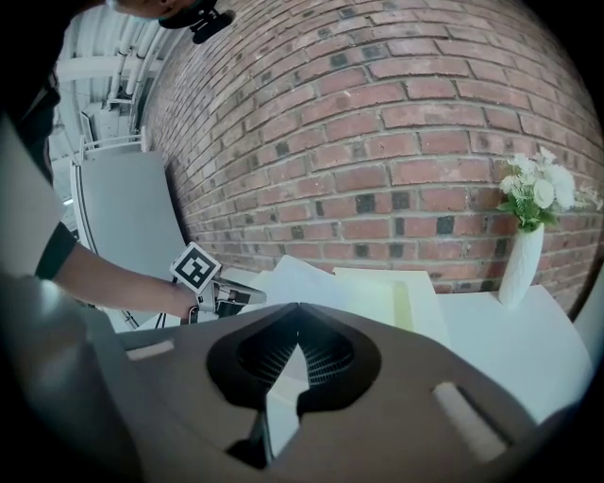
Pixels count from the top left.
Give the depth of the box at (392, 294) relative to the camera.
310 millimetres.
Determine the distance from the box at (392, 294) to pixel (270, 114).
574 millimetres.
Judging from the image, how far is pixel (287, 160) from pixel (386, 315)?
445 millimetres.
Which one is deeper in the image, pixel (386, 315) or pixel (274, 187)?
Pixel (274, 187).
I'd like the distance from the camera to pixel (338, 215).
343 millimetres.
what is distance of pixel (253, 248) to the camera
538 millimetres.
